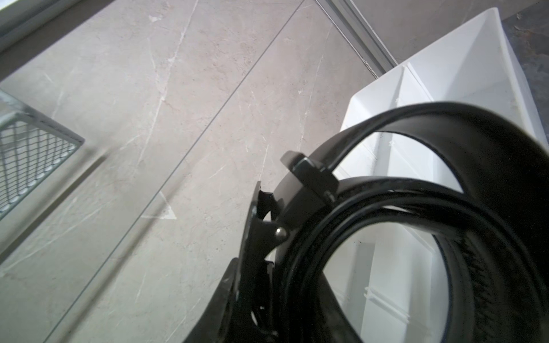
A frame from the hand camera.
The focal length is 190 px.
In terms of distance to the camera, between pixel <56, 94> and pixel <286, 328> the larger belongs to pixel <56, 94>.
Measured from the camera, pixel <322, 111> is 34.9cm away.
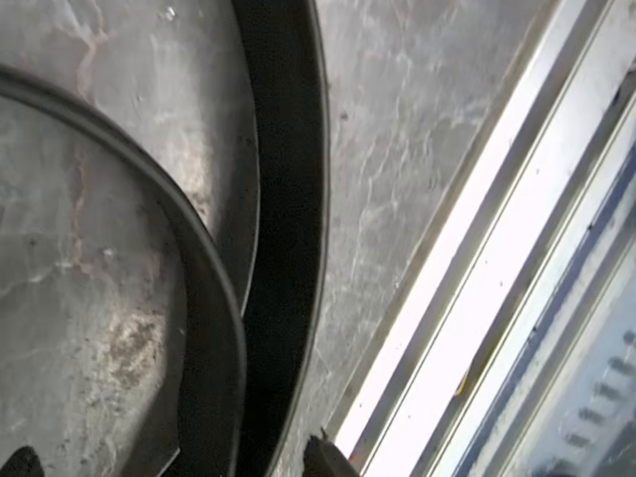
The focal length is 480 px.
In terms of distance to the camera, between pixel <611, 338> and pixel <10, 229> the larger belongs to pixel <611, 338>.
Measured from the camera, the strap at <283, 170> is 12.7cm away.
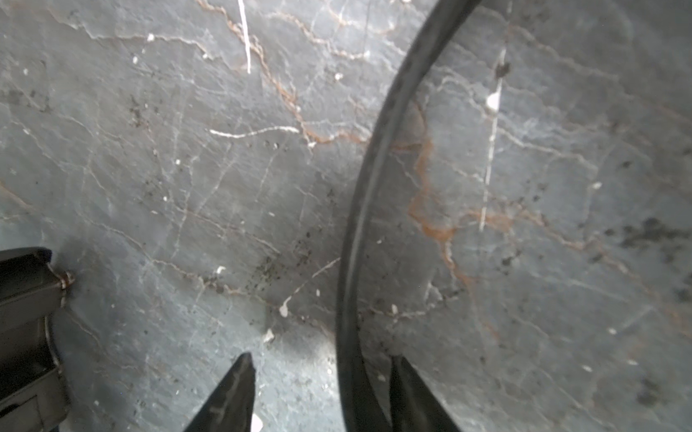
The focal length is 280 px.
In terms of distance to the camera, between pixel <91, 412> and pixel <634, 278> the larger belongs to pixel <91, 412>.
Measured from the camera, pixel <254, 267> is 10.2cm away.
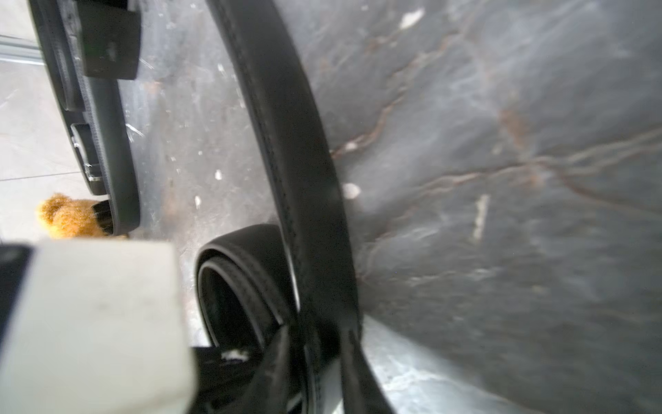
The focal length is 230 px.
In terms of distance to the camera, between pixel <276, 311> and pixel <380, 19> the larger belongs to pixel <276, 311>.
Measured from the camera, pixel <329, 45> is 8.7cm away.
